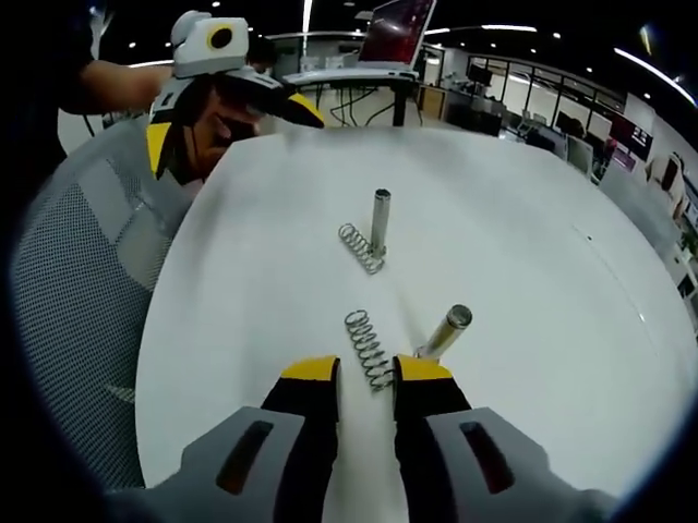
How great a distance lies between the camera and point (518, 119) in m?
3.562

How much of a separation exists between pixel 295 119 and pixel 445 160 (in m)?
0.292

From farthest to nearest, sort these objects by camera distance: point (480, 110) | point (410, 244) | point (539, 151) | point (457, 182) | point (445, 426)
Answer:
point (480, 110), point (539, 151), point (457, 182), point (410, 244), point (445, 426)

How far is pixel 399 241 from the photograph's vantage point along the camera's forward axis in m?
0.212

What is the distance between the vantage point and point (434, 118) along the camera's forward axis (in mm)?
3979

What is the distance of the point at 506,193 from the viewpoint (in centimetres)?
30.8

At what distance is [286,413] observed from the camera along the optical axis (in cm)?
6.3

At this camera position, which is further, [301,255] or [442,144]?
[442,144]

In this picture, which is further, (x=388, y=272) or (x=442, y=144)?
(x=442, y=144)

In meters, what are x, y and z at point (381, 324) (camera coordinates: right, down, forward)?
(0.016, 0.045, 0.152)

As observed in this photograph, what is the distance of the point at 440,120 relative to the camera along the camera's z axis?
3.912 metres

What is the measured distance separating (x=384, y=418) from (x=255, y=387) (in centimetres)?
7.8

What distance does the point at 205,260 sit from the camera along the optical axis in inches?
7.33

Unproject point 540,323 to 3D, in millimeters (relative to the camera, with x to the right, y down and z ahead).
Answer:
(157, 56, 147)

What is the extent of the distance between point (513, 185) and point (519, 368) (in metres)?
0.338

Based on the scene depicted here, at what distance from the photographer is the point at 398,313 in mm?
158

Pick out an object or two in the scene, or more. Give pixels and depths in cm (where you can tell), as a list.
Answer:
- grey mesh chair (76, 274)
- leaning pin (446, 330): 9.6 cm

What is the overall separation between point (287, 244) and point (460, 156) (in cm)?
39.4
